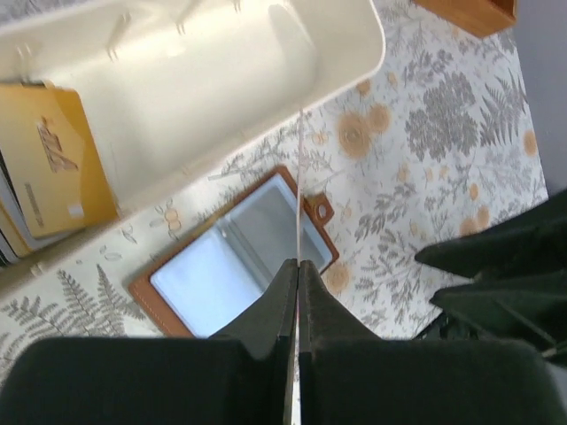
What depth would a depth sensor at the camera report for the yellow card at (38, 119)?
A: 32.3 centimetres
B: 21.7 centimetres
C: 14.6 centimetres
D: 48.2 centimetres
B
Report the longest visible dimension of the yellow card at (38, 119).
A: 16.6 centimetres
B: 32.0 centimetres
C: 8.6 centimetres
D: 61.7 centimetres
C
Determine the physical width of the yellow card at (38, 119).
A: 16.4 centimetres
B: 9.2 centimetres
C: 5.1 centimetres
D: 2.9 centimetres
C
